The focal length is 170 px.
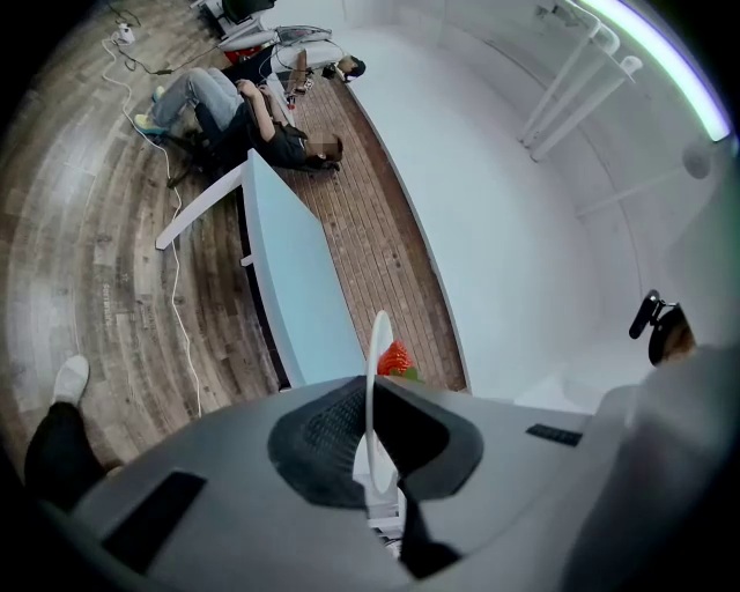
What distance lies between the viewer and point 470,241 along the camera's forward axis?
3.479 ft

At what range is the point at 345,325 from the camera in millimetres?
1017

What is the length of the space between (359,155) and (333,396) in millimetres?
1695

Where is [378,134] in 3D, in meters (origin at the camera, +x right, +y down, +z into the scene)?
(0.070, -1.288, 1.136)

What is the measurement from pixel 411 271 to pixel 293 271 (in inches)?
33.41

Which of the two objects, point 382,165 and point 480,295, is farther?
point 382,165

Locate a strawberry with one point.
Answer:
(394, 361)

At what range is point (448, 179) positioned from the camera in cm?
107.6

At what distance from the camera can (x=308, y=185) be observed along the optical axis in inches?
50.26

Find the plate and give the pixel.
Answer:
[372,382]

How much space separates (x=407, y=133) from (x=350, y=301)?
1.419 m

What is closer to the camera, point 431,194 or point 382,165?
point 431,194

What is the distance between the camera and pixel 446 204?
107.5 centimetres

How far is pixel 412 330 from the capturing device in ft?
3.977

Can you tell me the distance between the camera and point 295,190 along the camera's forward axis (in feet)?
4.200

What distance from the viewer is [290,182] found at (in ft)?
4.213

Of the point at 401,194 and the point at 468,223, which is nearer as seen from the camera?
the point at 468,223

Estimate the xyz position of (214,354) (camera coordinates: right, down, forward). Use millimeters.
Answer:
(-895, 358, 778)

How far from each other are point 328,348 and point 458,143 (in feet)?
5.686
